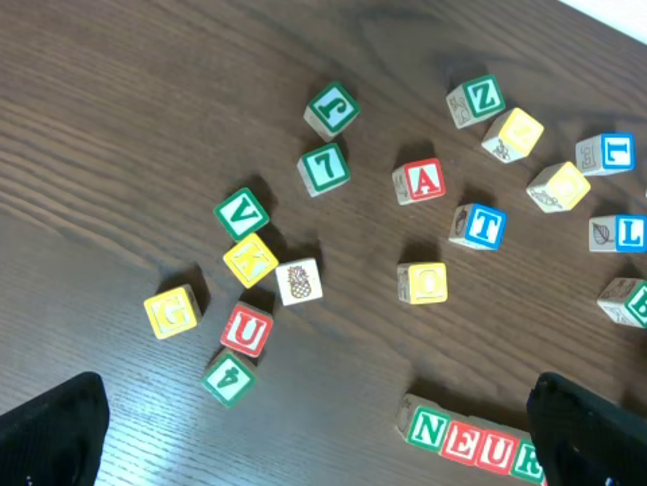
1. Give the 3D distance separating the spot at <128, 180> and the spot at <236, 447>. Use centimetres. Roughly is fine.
approximately 23 centimetres
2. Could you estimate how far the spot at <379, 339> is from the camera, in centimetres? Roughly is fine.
approximately 36 centimetres
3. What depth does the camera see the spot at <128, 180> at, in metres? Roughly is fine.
approximately 0.34 metres
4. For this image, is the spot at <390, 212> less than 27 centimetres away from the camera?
no
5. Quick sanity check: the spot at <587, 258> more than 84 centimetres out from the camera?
no
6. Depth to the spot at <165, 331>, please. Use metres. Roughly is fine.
approximately 0.31 metres
